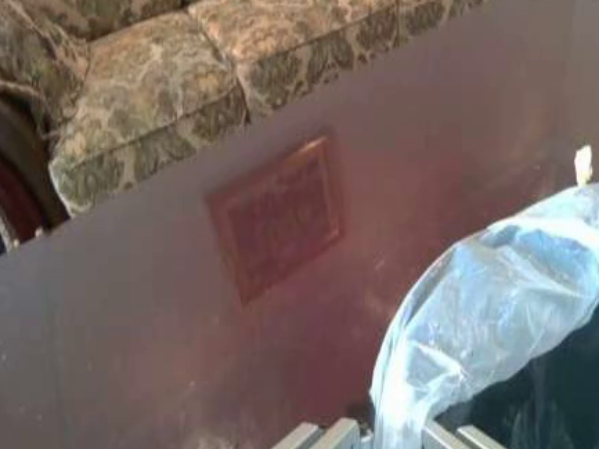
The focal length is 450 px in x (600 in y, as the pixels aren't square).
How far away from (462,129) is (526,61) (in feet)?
0.832

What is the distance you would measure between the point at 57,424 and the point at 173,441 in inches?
6.86

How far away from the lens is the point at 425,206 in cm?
74.2

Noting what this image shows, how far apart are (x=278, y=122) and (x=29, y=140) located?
0.699 meters

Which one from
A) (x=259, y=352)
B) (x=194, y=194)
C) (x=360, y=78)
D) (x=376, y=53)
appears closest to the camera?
(x=259, y=352)

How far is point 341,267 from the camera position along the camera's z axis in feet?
2.288

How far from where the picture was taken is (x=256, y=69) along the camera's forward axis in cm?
136.7

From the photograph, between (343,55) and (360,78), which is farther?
(343,55)

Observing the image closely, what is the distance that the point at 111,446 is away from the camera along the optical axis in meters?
0.588

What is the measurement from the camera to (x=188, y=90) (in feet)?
4.394

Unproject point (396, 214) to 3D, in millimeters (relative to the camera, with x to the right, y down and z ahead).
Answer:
(163, -13, 747)

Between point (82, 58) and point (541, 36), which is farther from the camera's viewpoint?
point (82, 58)

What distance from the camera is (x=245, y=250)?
769 millimetres

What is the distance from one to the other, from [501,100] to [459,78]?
0.387ft

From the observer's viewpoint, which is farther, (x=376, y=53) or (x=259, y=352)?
(x=376, y=53)

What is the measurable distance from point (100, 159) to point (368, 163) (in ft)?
2.540

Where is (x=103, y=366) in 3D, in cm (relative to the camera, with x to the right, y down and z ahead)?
(-27.8, 15.4, 67.6)

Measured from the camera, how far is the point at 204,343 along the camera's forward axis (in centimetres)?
66.1

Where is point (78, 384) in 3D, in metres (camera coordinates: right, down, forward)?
(-0.308, 0.170, 0.667)

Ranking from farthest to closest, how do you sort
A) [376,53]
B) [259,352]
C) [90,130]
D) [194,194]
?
[376,53]
[90,130]
[194,194]
[259,352]

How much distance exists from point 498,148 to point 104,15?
143.4 centimetres

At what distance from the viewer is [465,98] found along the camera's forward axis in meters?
0.924

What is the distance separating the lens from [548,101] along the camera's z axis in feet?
2.820
